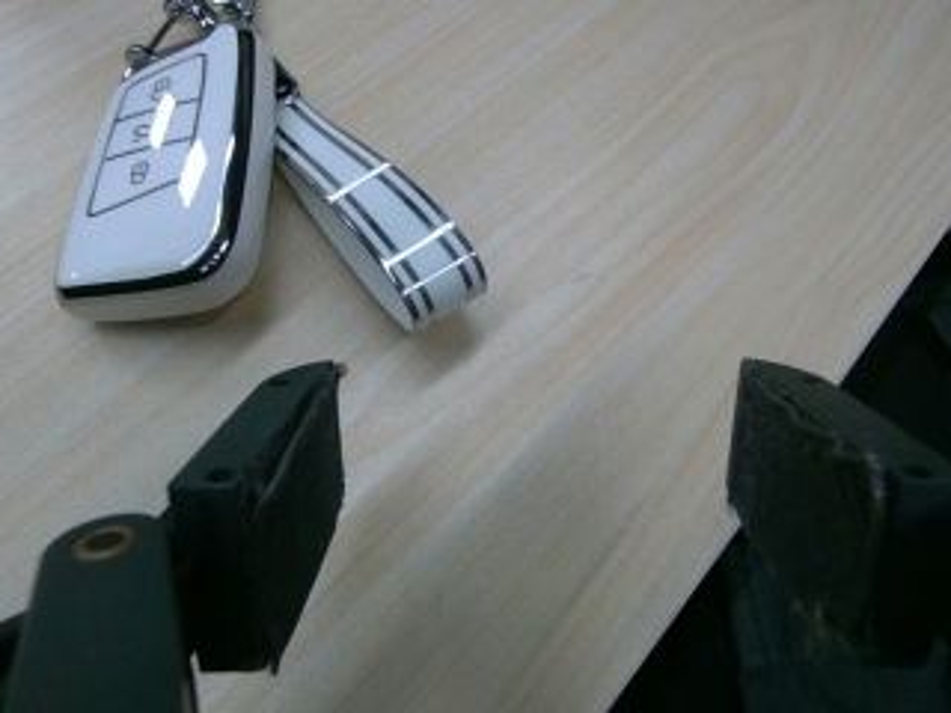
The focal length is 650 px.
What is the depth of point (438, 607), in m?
0.116
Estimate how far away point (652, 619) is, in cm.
11.8
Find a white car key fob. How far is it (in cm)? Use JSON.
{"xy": [164, 230], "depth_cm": 12.0}
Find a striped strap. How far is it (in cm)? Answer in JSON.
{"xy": [411, 256], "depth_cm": 12.3}
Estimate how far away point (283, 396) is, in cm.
8.4
